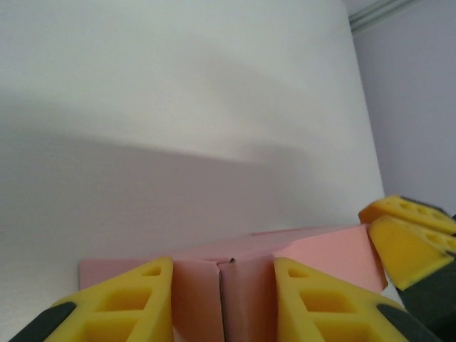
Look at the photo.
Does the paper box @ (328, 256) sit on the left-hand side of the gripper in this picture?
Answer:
no
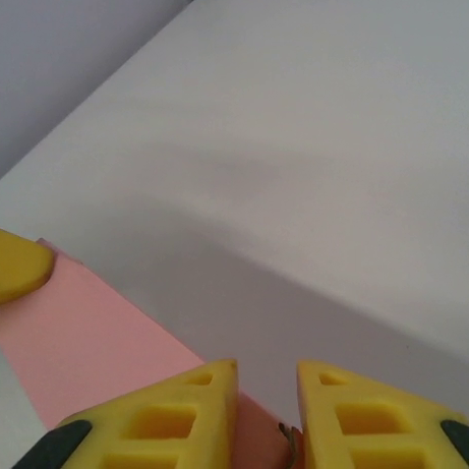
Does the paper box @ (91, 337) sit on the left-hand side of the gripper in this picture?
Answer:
yes
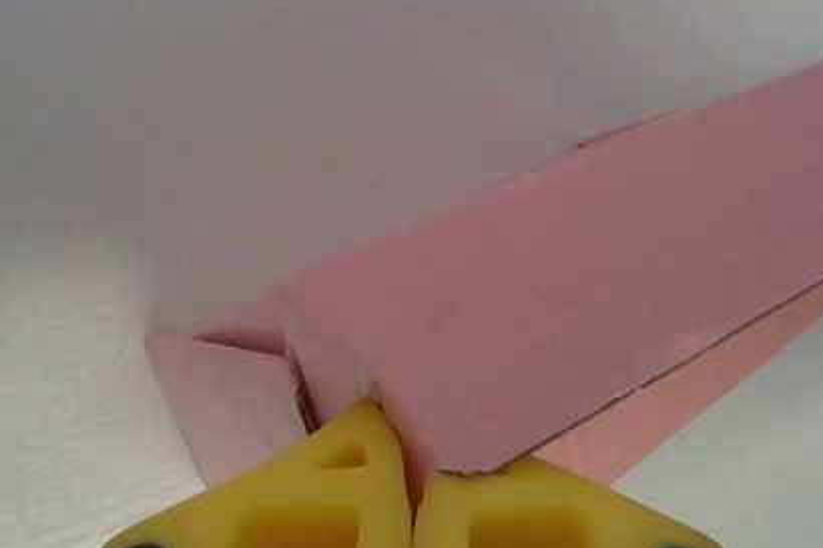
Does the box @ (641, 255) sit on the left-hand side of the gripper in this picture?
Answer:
no
